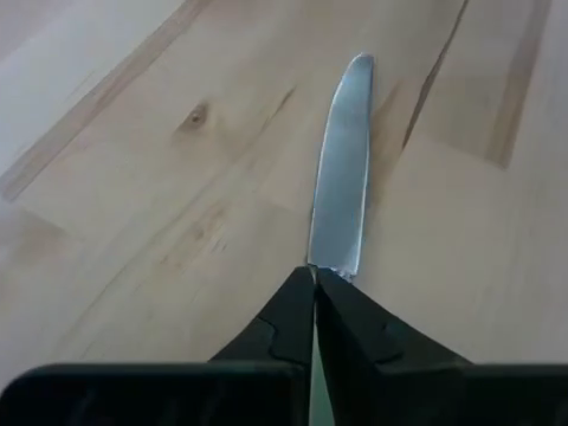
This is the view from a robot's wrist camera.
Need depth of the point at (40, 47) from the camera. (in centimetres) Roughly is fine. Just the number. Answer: 17
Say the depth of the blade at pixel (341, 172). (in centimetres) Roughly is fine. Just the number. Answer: 15
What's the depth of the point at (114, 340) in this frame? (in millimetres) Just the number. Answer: 119
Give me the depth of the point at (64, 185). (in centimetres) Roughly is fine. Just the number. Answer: 14
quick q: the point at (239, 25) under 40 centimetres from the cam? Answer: yes
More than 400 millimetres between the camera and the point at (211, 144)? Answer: no
